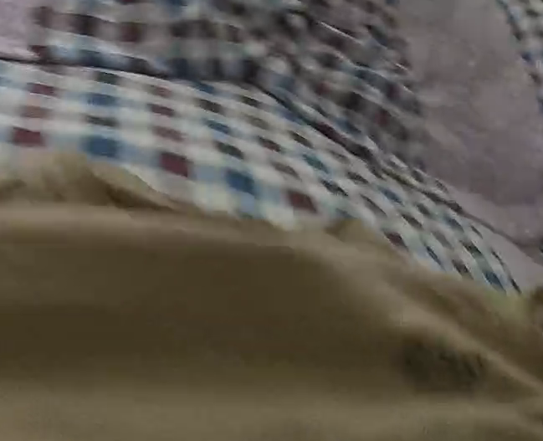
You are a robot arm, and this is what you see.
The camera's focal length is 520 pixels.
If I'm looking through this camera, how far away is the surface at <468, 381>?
30.4 centimeters
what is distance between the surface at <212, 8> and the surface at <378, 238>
36.1 centimeters
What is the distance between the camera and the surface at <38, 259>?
18.5 centimeters
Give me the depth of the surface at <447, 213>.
60.8 centimeters
